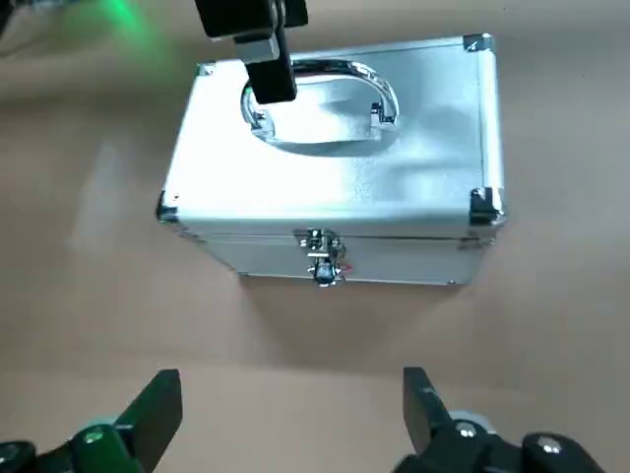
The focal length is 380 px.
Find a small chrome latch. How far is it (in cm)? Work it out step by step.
Position in the image: (322, 245)
Edges: (311, 259), (344, 247)
Size in the image = sqrt((344 - 311)^2 + (259 - 247)^2) = 35 px
Real size ≈ 2.8 cm
Depth = focal length * real size / size in the image = 380 * 2.8 / 35 = 30.4 cm
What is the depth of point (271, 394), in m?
0.370
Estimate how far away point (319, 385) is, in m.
0.363
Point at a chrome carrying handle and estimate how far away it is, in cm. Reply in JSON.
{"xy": [386, 110], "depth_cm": 25.8}
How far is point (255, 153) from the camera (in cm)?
28.5
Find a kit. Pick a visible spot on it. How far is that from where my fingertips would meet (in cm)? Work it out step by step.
Where the fingertips would meet: pixel (295, 371), depth ≈ 15.6 cm
Kit: pixel (368, 177), depth ≈ 25.9 cm
Ahead = object depth - fingertip depth = 25.9 - 15.6 = 10.3 cm
Right of the fingertips ≈ 4.4 cm
Down from the fingertips ≈ -9.5 cm
Straight-line distance = sqrt(ahead^2 + right^2 + down^2) = sqrt(10.3^2 + 4.4^2 + (-9.5)^2) = 14.7 cm
